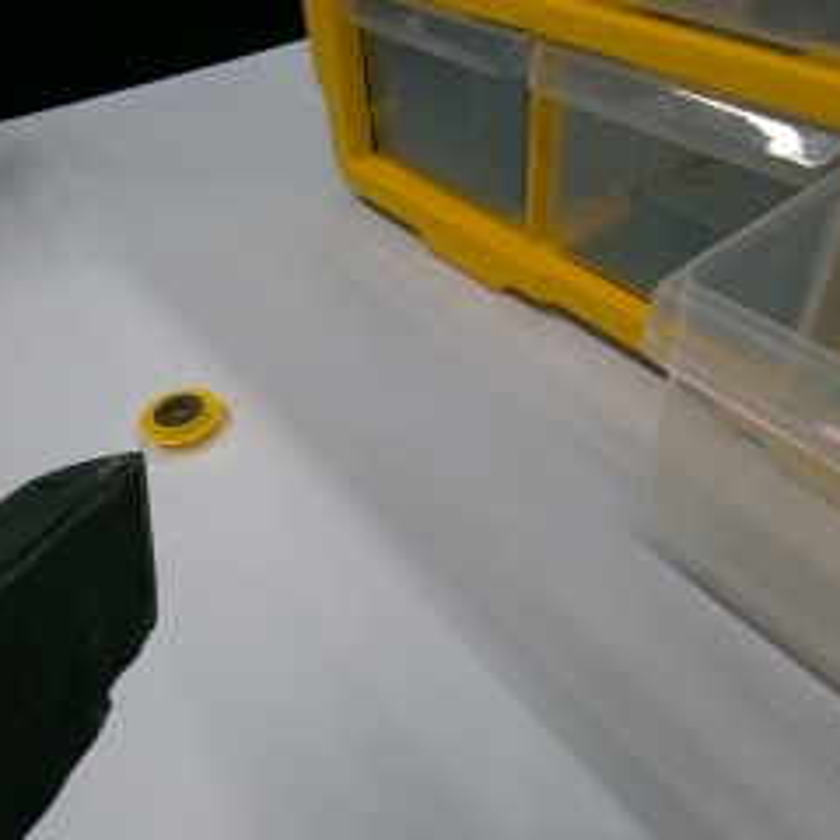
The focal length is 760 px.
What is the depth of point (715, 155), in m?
0.22
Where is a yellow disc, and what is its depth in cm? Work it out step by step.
Position in the image: (183, 411)
Opposite edges: (141, 418), (218, 418)
Size in the image = 218 − 141 = 77 px
Real size ≈ 2.9 cm
Depth = focal length × real size / size in the image = 760 × 2.9 / 77 = 28.6 cm
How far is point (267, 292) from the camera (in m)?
0.34
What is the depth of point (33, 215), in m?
0.41
